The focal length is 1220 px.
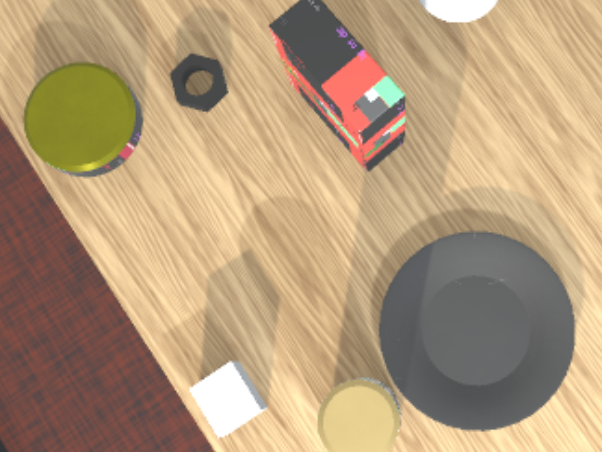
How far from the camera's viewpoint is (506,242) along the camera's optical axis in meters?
0.910

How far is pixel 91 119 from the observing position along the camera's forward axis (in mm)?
929

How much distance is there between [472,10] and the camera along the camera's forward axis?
91.9 cm

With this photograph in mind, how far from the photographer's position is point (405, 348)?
914mm

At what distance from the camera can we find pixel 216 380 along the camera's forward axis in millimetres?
889

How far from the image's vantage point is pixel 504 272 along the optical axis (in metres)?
0.918

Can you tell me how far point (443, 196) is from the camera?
93.6 centimetres

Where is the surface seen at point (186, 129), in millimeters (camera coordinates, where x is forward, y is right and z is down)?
(959, -89, -76)

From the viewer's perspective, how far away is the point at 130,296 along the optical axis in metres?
0.947

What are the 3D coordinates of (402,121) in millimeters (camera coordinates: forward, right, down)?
(858, 72, -74)

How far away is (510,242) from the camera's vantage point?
909 millimetres
